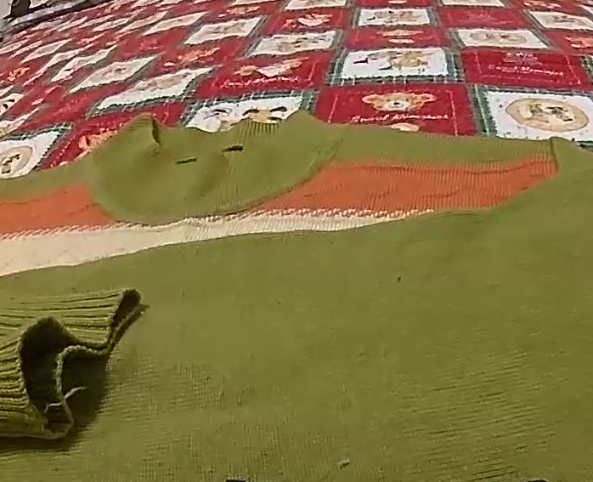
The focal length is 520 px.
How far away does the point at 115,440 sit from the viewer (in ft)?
0.44

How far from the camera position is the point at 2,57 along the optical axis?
0.96 metres

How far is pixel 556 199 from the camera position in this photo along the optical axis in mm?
183

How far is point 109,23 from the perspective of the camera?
2.766 feet

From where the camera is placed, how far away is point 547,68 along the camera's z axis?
34.8cm

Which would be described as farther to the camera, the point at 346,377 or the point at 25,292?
the point at 25,292

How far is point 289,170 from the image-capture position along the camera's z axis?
0.825 feet

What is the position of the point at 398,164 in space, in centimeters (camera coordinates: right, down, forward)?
(4.6, -3.6, 23.9)

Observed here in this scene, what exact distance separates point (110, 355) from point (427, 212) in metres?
0.13

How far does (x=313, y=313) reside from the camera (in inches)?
6.29

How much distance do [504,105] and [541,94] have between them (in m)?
0.04

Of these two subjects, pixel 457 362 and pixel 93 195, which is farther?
pixel 93 195

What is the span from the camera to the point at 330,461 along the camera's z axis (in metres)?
0.12

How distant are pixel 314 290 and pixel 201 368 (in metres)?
0.04

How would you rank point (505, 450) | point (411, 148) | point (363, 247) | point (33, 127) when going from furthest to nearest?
point (33, 127)
point (411, 148)
point (363, 247)
point (505, 450)

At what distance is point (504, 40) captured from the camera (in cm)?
43.2

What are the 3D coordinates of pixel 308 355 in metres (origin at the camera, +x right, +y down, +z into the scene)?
(0.003, 0.033, 0.148)

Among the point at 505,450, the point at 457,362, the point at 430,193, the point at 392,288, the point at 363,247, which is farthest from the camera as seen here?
the point at 430,193

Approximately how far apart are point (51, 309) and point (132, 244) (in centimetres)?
5.9

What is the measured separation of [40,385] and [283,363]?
74mm

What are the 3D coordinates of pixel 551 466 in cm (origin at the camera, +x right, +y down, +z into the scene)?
(5.9, 5.1, 10.2)

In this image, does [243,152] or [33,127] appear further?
[33,127]

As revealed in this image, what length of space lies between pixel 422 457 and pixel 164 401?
0.07 m
